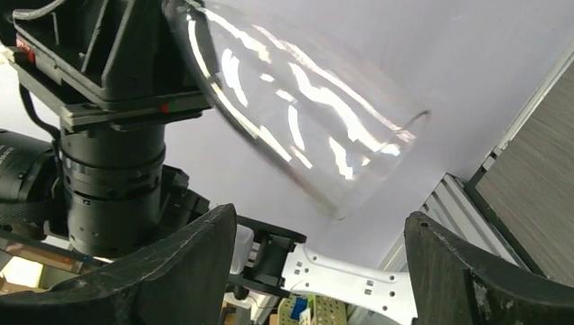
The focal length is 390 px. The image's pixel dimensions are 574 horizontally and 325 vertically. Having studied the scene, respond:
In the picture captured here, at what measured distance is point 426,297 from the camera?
0.113 m

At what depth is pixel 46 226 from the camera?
0.272m

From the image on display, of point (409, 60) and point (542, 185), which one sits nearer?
point (542, 185)

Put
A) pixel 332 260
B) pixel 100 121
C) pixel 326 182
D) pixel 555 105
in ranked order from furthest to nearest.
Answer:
pixel 555 105, pixel 332 260, pixel 100 121, pixel 326 182

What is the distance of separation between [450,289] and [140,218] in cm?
21.8

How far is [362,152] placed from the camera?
0.119 metres

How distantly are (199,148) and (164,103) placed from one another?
0.453 metres

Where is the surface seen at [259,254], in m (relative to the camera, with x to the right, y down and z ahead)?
(-0.036, 0.125, 0.533)

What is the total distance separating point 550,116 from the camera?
513 millimetres

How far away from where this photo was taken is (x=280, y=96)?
0.131 meters

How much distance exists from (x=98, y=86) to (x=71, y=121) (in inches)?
0.81

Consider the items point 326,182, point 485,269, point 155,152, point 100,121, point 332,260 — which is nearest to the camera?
point 485,269

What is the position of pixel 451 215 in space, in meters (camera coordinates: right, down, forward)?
(0.278, 0.089, 0.632)

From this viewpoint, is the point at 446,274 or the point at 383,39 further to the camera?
the point at 383,39

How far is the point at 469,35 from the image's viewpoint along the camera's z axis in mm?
578

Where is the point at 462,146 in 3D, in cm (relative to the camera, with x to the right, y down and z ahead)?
(31.1, -2.8, 66.6)

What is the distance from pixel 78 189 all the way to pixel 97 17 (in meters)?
0.102

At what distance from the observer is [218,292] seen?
0.129 meters

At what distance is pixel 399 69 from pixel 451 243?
0.542m

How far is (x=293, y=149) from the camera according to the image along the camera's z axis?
0.427ft

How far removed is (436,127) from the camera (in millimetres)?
648

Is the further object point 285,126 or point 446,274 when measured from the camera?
point 285,126

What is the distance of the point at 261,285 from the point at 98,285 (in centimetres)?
45.5
